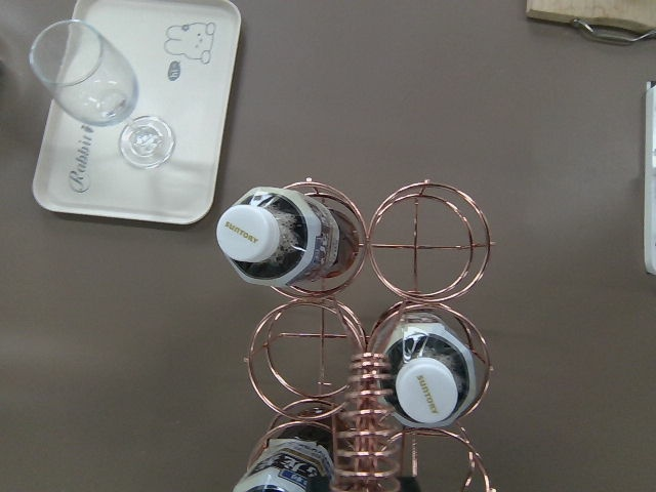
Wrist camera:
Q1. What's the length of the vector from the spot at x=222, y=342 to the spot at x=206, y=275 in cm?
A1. 8.3 cm

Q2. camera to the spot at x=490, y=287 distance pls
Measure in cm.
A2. 57.9 cm

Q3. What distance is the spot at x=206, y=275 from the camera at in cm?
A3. 57.6 cm

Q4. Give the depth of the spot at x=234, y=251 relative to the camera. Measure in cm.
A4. 28.8 cm

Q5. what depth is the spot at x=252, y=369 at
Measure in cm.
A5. 55.4 cm

